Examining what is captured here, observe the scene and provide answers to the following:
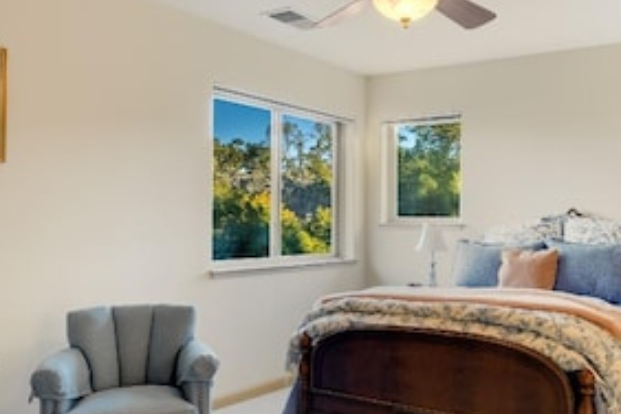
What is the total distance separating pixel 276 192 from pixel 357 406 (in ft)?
7.57

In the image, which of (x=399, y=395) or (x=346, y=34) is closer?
(x=399, y=395)

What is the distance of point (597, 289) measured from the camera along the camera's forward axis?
3.76 m

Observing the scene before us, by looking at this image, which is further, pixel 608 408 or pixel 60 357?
pixel 60 357

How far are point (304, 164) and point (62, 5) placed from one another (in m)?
2.26

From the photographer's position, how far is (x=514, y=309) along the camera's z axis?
286cm

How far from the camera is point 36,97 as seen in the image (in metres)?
3.67

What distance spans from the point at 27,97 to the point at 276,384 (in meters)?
2.63

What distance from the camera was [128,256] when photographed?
13.4 feet

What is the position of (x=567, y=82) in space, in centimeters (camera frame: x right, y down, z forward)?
(199, -96, 475)

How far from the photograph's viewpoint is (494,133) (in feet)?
16.8

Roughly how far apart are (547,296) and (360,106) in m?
3.05

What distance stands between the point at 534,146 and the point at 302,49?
1953 millimetres

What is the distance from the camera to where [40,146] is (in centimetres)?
368

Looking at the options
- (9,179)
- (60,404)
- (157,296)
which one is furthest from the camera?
(157,296)

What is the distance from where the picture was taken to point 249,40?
15.8 feet

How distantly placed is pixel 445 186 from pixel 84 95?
2931 mm

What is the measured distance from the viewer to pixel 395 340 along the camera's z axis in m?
3.14

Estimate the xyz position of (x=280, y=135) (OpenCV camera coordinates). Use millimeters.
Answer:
(-197, -562, 5216)

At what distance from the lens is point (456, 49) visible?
4893 mm

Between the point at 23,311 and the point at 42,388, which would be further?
the point at 23,311

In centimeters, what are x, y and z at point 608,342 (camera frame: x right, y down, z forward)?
(136, 61, 274)

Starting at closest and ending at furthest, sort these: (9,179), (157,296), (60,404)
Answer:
(60,404) → (9,179) → (157,296)
